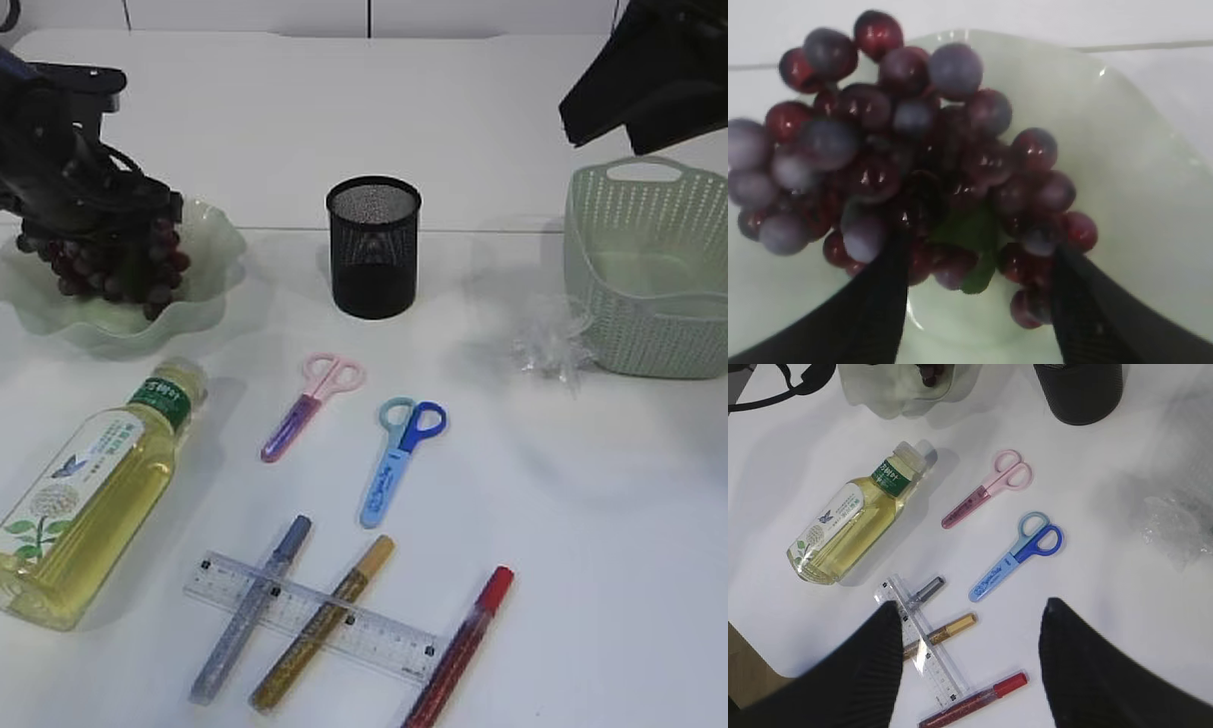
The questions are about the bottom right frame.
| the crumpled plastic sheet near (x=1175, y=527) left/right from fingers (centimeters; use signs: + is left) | -20 |
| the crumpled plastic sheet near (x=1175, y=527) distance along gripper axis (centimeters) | 22 |
